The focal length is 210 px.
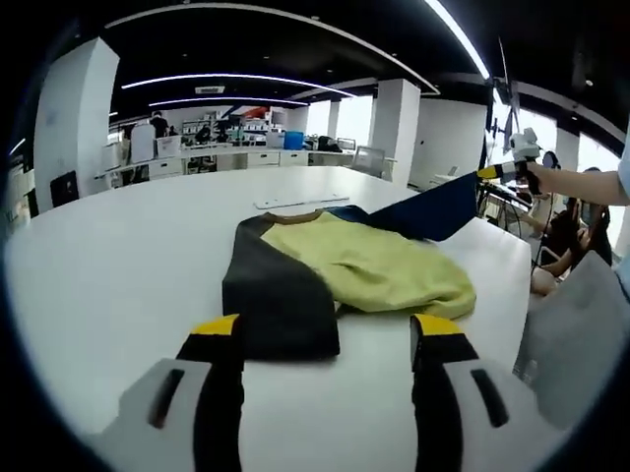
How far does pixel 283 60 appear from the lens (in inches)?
124.08

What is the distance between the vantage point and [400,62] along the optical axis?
258.7 cm

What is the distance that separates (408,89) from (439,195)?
175.83 inches

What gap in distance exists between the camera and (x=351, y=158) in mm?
3174

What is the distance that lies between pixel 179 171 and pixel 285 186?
1.79 metres

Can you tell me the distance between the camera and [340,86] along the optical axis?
450.9 centimetres

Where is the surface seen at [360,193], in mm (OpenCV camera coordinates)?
(127, -135, 713)

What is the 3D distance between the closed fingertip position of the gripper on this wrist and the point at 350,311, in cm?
12.2

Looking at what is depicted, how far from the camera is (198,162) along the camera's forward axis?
3994mm

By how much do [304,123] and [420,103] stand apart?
11.431ft

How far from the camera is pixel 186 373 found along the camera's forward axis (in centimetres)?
5.2

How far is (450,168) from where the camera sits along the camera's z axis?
4.00 meters

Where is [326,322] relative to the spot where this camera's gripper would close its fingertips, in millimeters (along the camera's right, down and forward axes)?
(4, 31, 51)

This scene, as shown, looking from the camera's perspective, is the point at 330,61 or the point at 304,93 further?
the point at 304,93

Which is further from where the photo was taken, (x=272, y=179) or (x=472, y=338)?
(x=272, y=179)

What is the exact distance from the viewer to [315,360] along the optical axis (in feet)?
0.55

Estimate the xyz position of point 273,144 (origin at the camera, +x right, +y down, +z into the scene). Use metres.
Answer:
(-0.733, -1.250, 2.717)

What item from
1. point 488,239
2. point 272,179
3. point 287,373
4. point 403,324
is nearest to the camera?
point 287,373

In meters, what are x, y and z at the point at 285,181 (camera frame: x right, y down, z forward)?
(-0.149, -0.193, 0.775)

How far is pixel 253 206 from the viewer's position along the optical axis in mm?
515

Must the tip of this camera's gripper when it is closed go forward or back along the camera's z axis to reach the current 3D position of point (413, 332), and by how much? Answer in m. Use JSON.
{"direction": "back", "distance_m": 0.032}

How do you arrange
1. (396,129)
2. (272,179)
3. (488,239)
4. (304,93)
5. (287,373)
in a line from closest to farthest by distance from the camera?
1. (287,373)
2. (488,239)
3. (272,179)
4. (396,129)
5. (304,93)

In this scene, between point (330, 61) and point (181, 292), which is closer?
point (181, 292)

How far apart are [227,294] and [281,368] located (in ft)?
0.31

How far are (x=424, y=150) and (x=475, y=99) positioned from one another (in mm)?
1962

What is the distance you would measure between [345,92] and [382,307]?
624.5cm

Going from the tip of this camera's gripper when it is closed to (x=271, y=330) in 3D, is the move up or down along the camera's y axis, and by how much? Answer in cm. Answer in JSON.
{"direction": "down", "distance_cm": 4.0}
